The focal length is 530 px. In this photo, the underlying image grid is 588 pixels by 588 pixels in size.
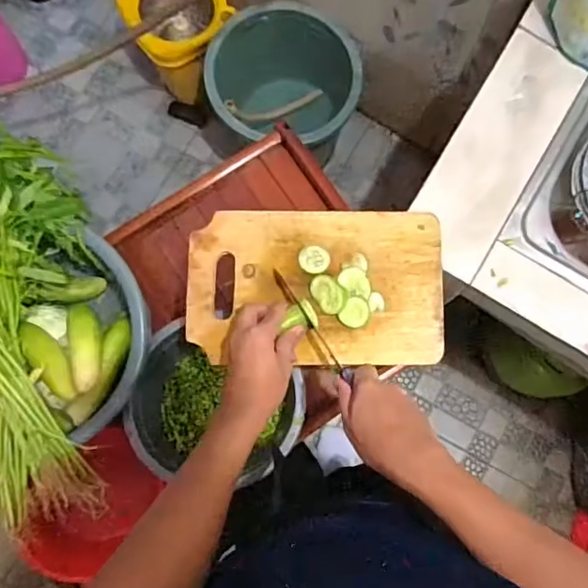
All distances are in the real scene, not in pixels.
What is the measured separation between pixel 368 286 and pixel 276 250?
11.8cm

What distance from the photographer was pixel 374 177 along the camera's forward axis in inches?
58.05

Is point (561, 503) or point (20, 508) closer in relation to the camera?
point (20, 508)

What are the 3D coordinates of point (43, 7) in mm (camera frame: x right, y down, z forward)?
(-696, -800, 1623)

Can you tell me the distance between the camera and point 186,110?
1.559 metres

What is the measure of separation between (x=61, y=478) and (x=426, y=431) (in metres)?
0.451

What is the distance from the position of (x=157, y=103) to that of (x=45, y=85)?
30.1 centimetres

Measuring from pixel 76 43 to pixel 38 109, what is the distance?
206 millimetres

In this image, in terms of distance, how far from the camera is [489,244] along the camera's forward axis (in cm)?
74.6

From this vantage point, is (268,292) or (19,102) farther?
(19,102)

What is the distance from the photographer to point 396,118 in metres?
1.384

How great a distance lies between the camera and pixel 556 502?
1.257 meters

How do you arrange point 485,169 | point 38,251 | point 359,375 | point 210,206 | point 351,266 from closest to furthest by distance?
point 359,375 < point 351,266 < point 38,251 < point 485,169 < point 210,206

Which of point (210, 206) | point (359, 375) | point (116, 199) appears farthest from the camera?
point (116, 199)

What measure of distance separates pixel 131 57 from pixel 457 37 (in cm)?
91.3

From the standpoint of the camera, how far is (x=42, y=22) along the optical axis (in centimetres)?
163.5

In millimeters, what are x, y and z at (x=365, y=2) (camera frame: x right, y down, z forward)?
(154, -600, 1127)

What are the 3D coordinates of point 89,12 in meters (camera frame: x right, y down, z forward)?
(-0.590, -0.820, 1.677)

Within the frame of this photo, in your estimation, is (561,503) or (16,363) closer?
(16,363)

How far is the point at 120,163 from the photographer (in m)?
1.559

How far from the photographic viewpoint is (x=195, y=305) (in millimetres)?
617

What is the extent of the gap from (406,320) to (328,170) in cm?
93.1

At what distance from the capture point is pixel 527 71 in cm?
78.5
